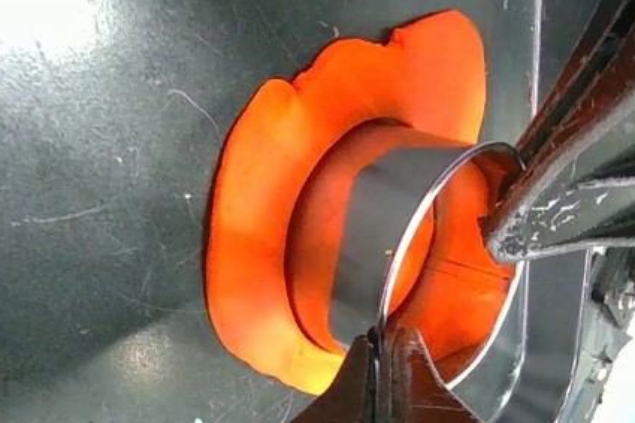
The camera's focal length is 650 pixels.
| finger-to-dough @ (259, 202) gap (centimetres) | 4.4 |
